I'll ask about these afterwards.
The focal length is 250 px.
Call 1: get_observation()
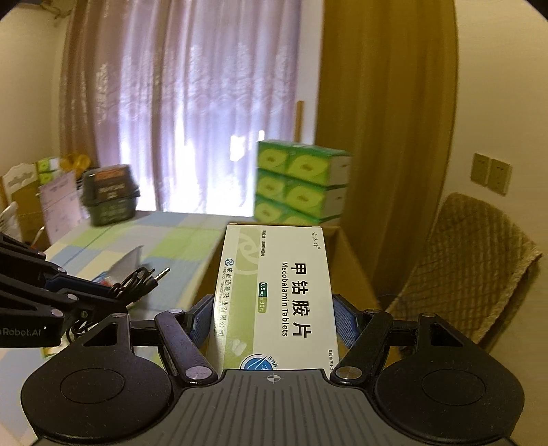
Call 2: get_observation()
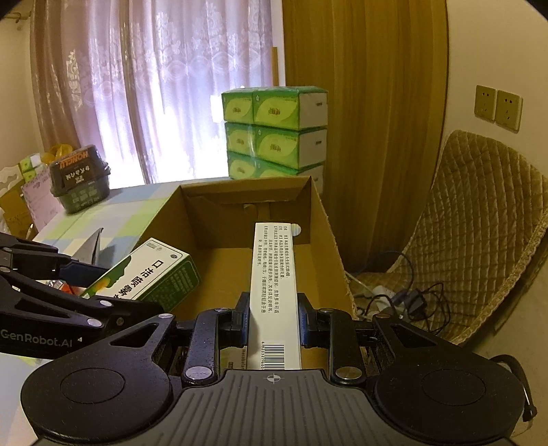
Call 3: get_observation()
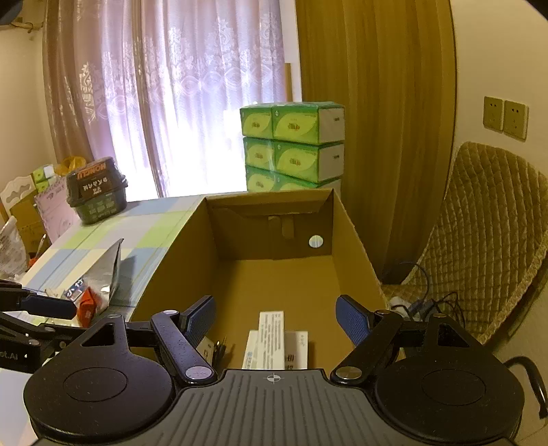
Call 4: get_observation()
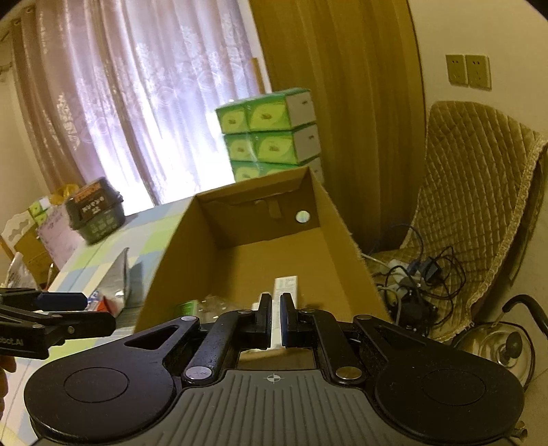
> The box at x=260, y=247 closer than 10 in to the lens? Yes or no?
no
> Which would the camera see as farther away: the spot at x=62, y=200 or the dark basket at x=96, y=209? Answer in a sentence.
Looking at the spot at x=62, y=200 and the dark basket at x=96, y=209, the one further back is the spot at x=62, y=200.
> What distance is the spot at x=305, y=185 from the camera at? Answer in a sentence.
The camera depth at the spot at x=305, y=185 is 18 in.
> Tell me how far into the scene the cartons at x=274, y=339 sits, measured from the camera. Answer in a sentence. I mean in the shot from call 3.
The range from the camera to the cartons at x=274, y=339 is 10 in.
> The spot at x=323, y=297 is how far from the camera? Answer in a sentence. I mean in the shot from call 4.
The spot at x=323, y=297 sits 14 in from the camera.
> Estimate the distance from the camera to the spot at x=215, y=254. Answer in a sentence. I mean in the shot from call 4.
From where the picture was taken, the spot at x=215, y=254 is about 19 in away.
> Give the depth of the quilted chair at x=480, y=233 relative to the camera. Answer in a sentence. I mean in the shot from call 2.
The quilted chair at x=480, y=233 has a depth from the camera of 18 in.
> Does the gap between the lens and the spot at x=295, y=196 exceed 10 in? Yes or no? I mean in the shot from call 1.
yes
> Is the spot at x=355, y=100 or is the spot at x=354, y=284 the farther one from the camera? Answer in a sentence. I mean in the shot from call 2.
Of the spot at x=355, y=100 and the spot at x=354, y=284, the camera is farther from the spot at x=354, y=284.
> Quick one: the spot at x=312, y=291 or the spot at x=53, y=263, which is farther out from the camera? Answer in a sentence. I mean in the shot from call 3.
Looking at the spot at x=53, y=263 and the spot at x=312, y=291, the one further back is the spot at x=53, y=263.
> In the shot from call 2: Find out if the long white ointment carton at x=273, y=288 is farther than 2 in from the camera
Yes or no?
yes
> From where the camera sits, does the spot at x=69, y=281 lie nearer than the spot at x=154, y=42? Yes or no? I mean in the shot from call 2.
yes
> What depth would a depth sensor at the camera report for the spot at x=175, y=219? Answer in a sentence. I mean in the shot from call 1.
In camera coordinates, the spot at x=175, y=219 has a depth of 31 in.
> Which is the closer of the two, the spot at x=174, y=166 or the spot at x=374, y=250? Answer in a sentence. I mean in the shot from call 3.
Looking at the spot at x=174, y=166 and the spot at x=374, y=250, what sits nearer the lens is the spot at x=374, y=250.
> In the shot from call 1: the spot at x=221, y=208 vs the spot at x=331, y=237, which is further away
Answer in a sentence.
Of the two, the spot at x=221, y=208 and the spot at x=331, y=237, the farther is the spot at x=221, y=208.
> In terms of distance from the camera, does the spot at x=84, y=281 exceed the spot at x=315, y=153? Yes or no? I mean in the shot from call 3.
no
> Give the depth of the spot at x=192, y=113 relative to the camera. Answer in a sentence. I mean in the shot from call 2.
The spot at x=192, y=113 appears at a camera distance of 55 in.
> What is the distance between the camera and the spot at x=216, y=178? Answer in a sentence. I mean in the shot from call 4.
Relative to the camera, the spot at x=216, y=178 sits at a depth of 66 in.
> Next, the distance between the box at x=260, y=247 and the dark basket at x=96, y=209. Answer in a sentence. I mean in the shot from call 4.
A string stretched from the box at x=260, y=247 to the dark basket at x=96, y=209 would measure 22 in.
